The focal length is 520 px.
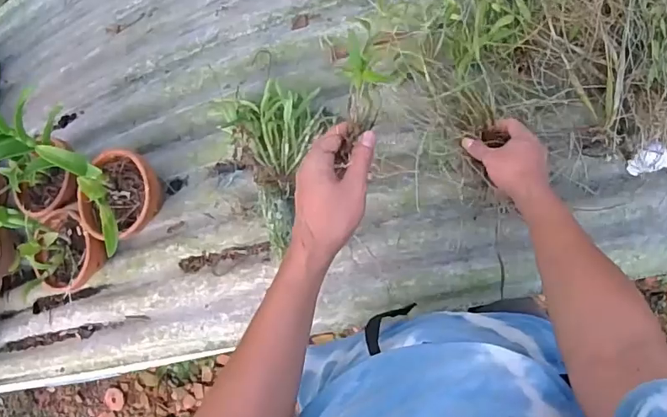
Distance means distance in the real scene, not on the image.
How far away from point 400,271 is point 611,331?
0.457 meters

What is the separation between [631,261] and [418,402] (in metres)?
0.553

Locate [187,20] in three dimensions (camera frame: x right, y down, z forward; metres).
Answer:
(-0.260, -0.356, 0.888)

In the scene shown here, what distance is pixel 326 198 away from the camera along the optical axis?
48.8 cm

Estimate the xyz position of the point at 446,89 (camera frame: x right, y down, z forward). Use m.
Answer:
(0.157, -0.172, 0.708)

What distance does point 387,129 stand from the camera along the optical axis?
0.794 meters

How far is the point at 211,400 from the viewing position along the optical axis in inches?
15.66

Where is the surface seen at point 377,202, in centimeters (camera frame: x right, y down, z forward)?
(6.9, -1.0, 81.8)

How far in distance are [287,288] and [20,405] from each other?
1730 millimetres

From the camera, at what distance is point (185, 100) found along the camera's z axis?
2.908 feet

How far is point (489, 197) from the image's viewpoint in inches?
28.36

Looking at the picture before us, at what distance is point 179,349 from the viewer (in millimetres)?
881

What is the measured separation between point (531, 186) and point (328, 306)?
0.406 meters

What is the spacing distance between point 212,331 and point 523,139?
0.596m

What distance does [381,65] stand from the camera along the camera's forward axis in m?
0.775

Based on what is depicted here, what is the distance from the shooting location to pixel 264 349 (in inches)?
16.67

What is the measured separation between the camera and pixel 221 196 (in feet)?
2.822
